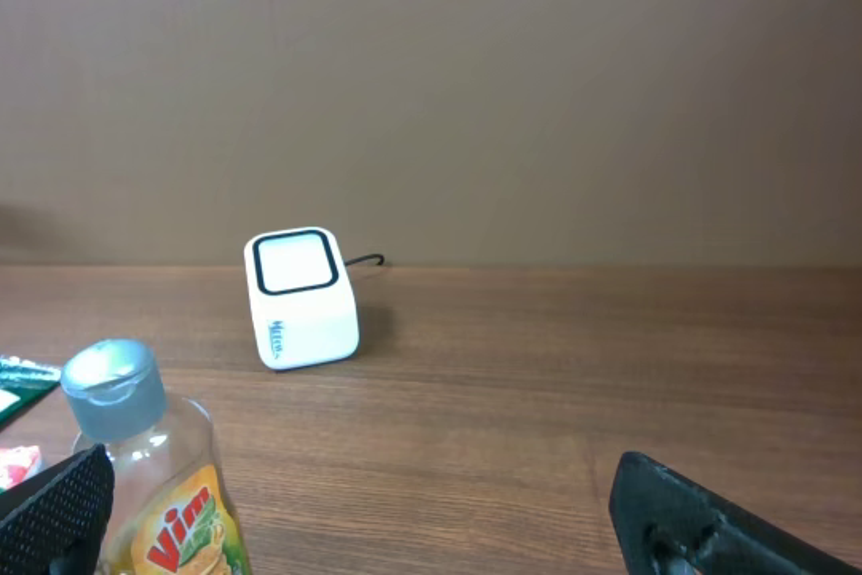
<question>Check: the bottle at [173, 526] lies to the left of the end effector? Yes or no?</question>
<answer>yes</answer>
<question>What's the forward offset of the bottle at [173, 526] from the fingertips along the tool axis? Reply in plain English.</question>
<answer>In the pointing direction, the distance still to close between the jaws and the bottle at [173, 526] is 2.5 in.</answer>
